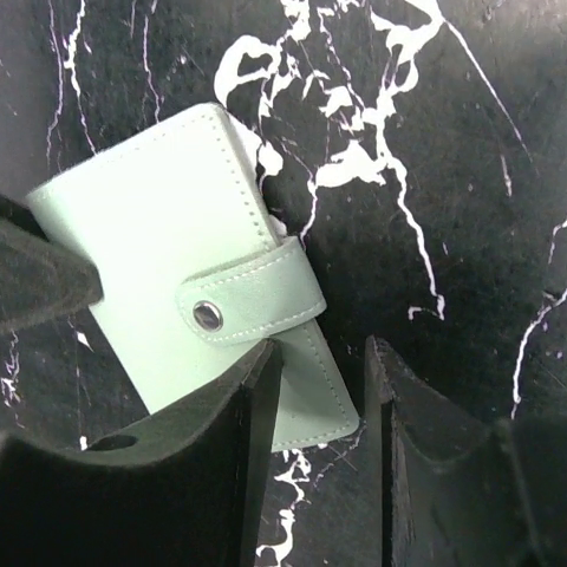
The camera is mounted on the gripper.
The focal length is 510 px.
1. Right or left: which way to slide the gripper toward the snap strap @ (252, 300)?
left
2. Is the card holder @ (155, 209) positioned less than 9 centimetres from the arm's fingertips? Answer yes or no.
yes
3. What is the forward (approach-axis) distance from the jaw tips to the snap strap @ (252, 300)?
about 6 millimetres
